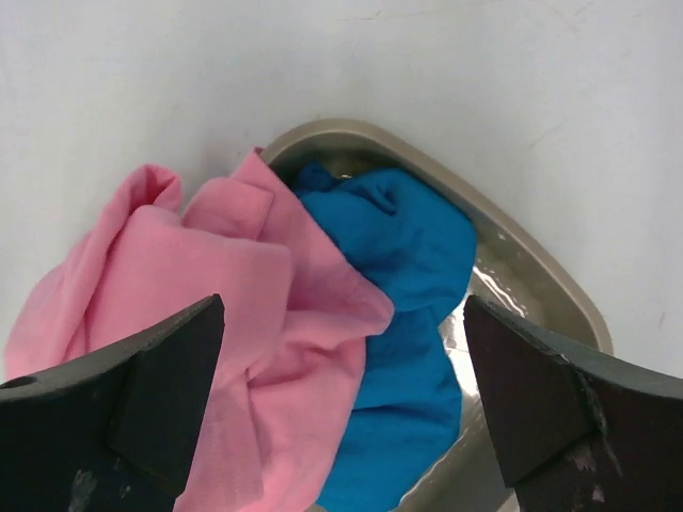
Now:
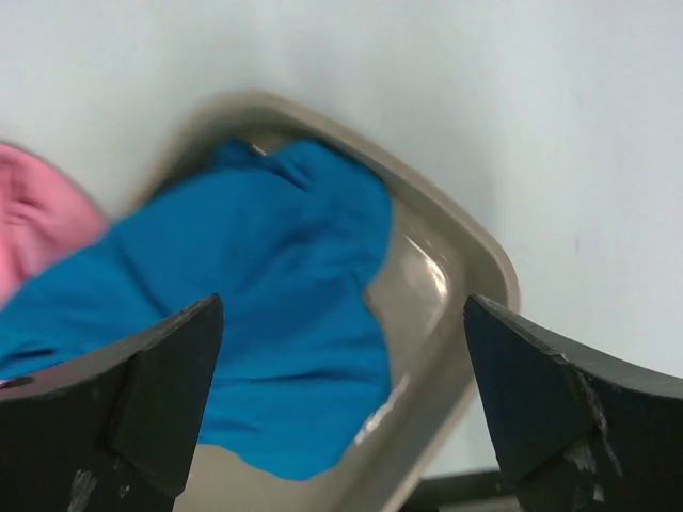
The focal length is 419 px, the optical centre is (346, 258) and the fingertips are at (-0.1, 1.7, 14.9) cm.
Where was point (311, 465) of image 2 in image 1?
[369, 506]
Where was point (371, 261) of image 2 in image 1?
[450, 297]
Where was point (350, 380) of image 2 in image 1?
[422, 419]
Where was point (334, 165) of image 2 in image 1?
[419, 194]
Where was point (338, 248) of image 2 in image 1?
[420, 280]
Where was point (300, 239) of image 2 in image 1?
[380, 266]
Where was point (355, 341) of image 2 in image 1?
[430, 378]
